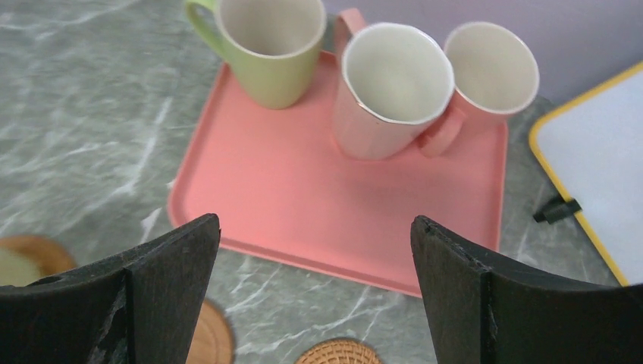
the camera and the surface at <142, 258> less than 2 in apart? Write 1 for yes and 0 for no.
0
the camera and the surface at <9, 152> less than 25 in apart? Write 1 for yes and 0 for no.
1
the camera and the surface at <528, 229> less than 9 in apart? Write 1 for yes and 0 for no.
0
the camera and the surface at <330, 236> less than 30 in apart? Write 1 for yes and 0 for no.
1
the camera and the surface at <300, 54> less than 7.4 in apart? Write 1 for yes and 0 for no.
0
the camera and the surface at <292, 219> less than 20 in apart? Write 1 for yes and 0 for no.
1
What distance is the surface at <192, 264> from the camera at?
Approximately 4.7 in.
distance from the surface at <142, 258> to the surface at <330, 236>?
Best guess: 8.8 in.
